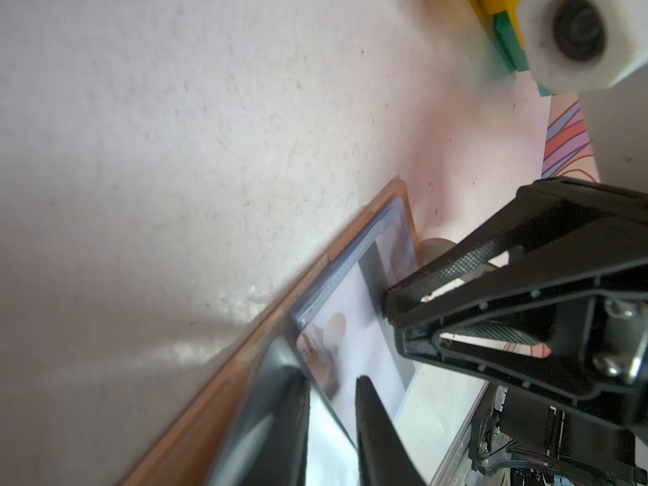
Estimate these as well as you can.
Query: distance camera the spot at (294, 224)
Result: around 8.2 cm
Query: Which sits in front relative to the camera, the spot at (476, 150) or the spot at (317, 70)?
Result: the spot at (317, 70)
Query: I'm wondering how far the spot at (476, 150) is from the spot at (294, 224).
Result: around 18.5 cm
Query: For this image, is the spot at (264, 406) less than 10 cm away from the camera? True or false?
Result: true
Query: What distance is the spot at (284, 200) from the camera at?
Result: around 7.7 cm
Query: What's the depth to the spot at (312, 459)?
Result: around 10.5 cm
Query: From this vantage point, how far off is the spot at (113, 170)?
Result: around 4.9 cm
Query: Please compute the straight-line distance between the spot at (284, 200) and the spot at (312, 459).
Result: around 9.4 cm
